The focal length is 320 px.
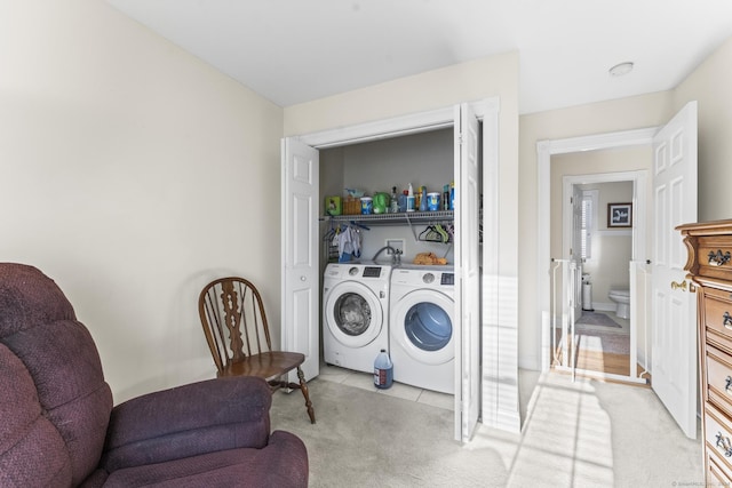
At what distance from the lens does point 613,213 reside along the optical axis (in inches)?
199

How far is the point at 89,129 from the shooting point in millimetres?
1557

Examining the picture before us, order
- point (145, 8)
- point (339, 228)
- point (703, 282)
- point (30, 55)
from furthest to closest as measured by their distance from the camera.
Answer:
point (339, 228) → point (145, 8) → point (30, 55) → point (703, 282)

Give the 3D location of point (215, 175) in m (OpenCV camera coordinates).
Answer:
(-1.03, -0.47, 2.18)

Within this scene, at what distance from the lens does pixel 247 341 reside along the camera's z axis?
231cm

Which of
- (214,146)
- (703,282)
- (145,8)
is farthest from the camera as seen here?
(214,146)

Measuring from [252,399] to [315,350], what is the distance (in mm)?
1565

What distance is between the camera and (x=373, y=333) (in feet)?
8.72

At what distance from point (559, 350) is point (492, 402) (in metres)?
1.80

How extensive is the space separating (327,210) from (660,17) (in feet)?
8.66

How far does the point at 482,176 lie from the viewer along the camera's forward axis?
217 centimetres

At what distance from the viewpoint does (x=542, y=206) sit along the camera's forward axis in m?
2.85

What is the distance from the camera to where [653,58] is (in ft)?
6.80

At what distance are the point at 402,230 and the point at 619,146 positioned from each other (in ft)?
6.47

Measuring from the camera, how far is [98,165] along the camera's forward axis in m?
1.59

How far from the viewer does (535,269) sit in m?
2.92

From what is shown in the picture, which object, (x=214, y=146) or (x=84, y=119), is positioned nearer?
(x=84, y=119)

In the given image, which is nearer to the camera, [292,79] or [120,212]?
[120,212]

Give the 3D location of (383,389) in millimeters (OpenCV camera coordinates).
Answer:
(140, 1148, 2521)

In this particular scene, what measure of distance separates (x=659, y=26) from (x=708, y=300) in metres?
1.65

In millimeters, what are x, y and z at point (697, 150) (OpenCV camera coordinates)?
(2077, -588, 2002)

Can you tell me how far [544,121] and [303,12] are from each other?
7.57 ft

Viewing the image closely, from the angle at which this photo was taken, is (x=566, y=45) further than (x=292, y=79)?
No
